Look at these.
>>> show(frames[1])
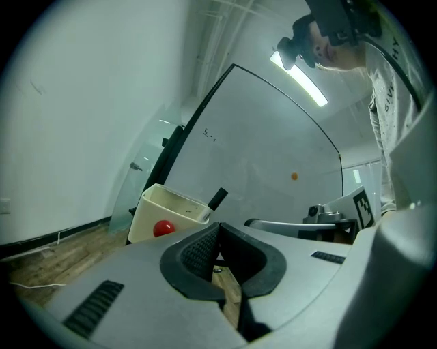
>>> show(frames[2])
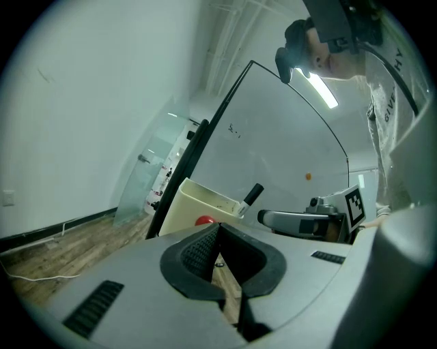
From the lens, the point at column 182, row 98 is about 185.0 cm away.
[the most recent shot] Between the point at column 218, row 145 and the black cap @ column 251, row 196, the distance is 17.6 cm.
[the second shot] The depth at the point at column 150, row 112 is 127.0 cm.
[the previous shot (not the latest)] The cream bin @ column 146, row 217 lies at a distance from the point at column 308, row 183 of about 62.3 cm.
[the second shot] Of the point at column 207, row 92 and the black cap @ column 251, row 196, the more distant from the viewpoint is the point at column 207, row 92.
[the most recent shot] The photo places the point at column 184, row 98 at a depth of 193.6 cm.
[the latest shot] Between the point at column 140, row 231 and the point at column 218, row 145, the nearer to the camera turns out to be the point at column 218, row 145.
